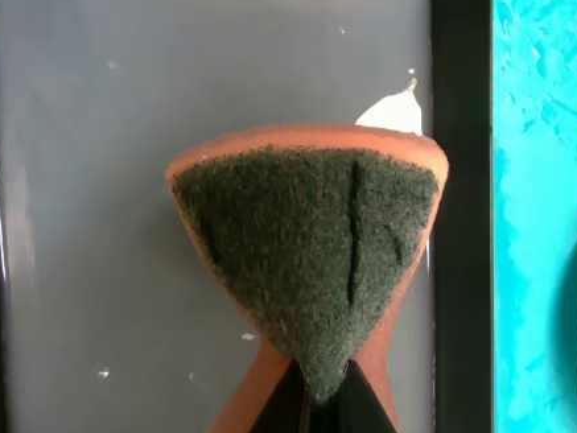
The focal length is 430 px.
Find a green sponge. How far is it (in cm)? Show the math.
Location: (308, 217)
Opposite edges: (236, 299), (403, 161)
Apparent size = √((403 - 236)² + (299 - 161)²) = 217 px
Real size ≈ 4.5 cm
Distance from the camera = focal length × real size / apparent size = 430 × 4.5 / 217 = 8.9 cm
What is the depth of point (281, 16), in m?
0.170
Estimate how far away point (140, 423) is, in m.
0.172
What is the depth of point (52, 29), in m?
0.160
